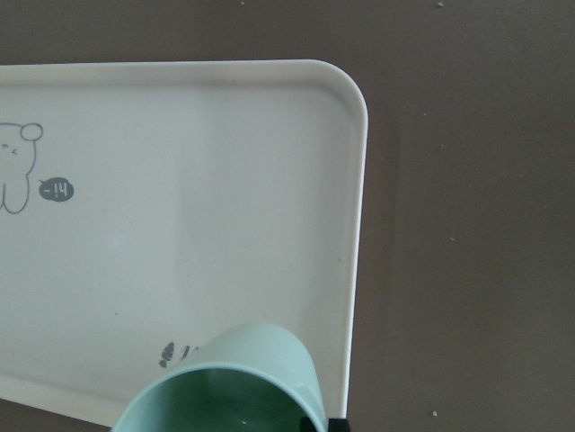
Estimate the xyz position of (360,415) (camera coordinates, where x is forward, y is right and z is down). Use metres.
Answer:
(0.229, 0.040, 0.111)

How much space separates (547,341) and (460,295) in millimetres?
46

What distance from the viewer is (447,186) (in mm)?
217

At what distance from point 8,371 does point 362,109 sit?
0.295 m

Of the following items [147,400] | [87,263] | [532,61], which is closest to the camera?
[147,400]

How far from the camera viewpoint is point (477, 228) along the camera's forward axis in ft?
0.700

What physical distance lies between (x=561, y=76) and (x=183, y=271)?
0.229 metres

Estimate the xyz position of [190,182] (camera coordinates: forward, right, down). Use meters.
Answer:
(0.254, -0.060, -0.020)

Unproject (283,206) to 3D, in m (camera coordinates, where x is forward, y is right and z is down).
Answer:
(0.239, -0.003, -0.005)

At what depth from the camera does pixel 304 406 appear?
0.182 metres

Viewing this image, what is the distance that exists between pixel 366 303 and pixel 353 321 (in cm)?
1.2

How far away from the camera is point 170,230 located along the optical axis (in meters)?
0.257

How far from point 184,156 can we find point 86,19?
0.118 m

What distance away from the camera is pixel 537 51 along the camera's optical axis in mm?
206

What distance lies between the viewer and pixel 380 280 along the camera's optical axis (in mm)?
226

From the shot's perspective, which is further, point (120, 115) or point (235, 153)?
point (120, 115)

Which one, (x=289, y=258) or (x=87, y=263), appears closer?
(x=289, y=258)

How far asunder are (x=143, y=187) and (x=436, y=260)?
179 mm

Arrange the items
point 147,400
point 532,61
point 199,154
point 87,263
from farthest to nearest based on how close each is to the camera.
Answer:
point 87,263 > point 199,154 > point 532,61 > point 147,400

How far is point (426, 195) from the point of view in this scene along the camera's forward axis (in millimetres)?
220

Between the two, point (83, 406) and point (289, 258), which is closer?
point (289, 258)

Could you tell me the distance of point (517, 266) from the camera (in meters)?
0.209

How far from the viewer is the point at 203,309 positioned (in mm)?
251
